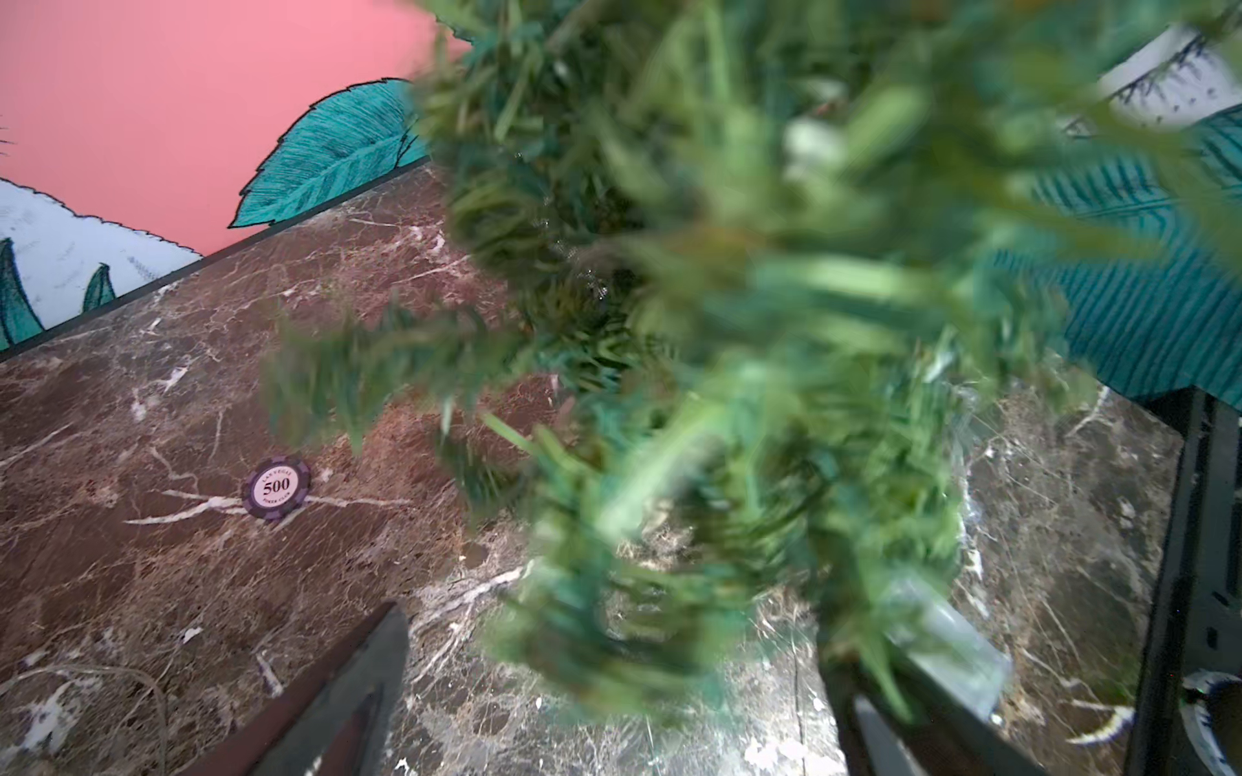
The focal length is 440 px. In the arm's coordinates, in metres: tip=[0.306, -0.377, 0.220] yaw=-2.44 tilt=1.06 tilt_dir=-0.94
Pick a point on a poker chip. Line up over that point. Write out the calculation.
Poker chip: at (278, 483)
Spot straight below the gripper: (572, 663)
Error right in the image ≈ -0.201 m
Error up in the image ≈ 0.097 m
Image right, in the arm's axes = (cos(yaw), sin(yaw)) = (cos(-2.44), sin(-2.44)) = (-0.764, -0.645)
Image up, in the arm's axes = (-sin(yaw), cos(yaw)) = (0.645, -0.764)
Move = error right × image right + error up × image up = -0.201 × (-0.764, -0.645) + 0.097 × (0.645, -0.764) = (0.216, 0.056) m
Target = tip + move = (0.306, -0.377) + (0.216, 0.056) = (0.522, -0.321) m
Length of the move = √(0.216² + 0.056²) = 0.223 m
Lined up to begin with (within 0.02 m)? 0.223 ≥ 0.02, so no
